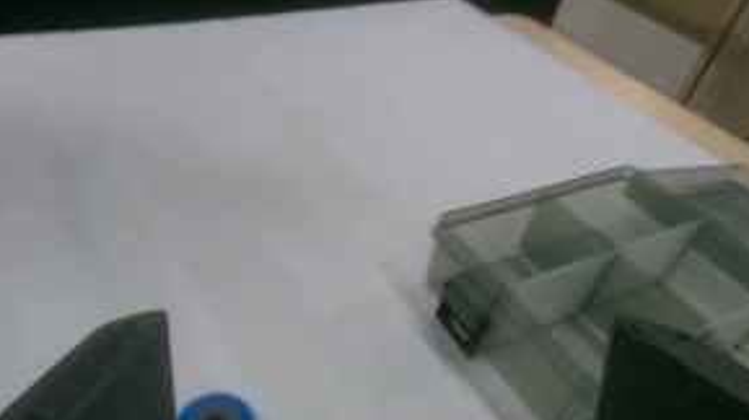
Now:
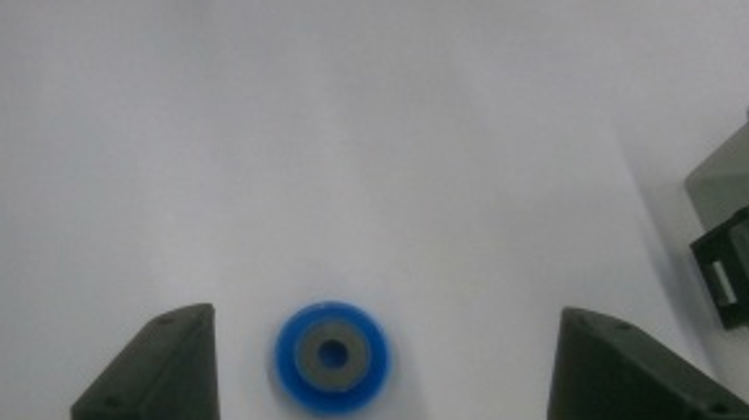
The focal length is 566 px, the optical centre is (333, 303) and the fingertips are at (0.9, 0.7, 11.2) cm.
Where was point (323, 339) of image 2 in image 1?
[208, 414]
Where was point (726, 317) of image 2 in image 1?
[466, 350]
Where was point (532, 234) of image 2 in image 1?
[338, 329]
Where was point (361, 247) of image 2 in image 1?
[225, 357]
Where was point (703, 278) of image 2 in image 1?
[447, 331]
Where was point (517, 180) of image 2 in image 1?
[320, 300]
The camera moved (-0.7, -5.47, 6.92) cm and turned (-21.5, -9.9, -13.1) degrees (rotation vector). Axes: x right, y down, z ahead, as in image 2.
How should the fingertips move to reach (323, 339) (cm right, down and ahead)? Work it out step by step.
In image 1: (208, 414)
Lens distortion: small
Without the rotation = (208, 414) rotated by (21.5, 9.9, 13.1) degrees = (311, 181)
Parallax in y = 181 - 339 = -158 px
Pixels from centre = 181 - 303 = -122 px
Depth = (focal length × move down - pixels from centre × move ahead) / parallax = (566 × (-5.47) - (-122) × 6.92) / (-158) = (-3096.02 - (-844.24)) / (-158) = -2251.78 / (-158) = 14.3 cm
Right of the camera = (x - centre x) × depth / focal length = (323 - 333) × 14.3 / 566 = -0.3 cm
Down from the camera = (y - centre y) × depth / focal length = (339 - 303) × 14.3 / 566 = 0.9 cm
From the fingertips = (right, down, depth) - fingertips = (-0.3, 0.9, 14.3) - (0.9, 0.7, 11.2) = (-1.2, 0.2, 3.1) cm
Between the fingers? no
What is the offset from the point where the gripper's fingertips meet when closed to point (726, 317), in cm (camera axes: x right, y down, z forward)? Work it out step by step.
In image 1: (466, 350)
Lens distortion: small
Without the rotation = (466, 350) rotated by (21.5, 9.9, 13.1) degrees = (591, 175)
Parallax in y = 175 - 317 = -142 px
Pixels from centre = 175 - 303 = -128 px
Depth = (focal length × move down - pixels from centre × move ahead) / parallax = (566 × (-5.47) - (-128) × 6.92) / (-142) = (-3096.02 - (-885.76)) / (-142) = -2210.26 / (-142) = 15.6 cm
Right of the camera ≈ 11.0 cm
Down from the camera ≈ 0.4 cm
From the fingertips = (right, down, depth) - fingertips = (11.0, 0.4, 15.6) - (0.9, 0.7, 11.2) = (10.1, -0.3, 4.4) cm
Between the fingers? no
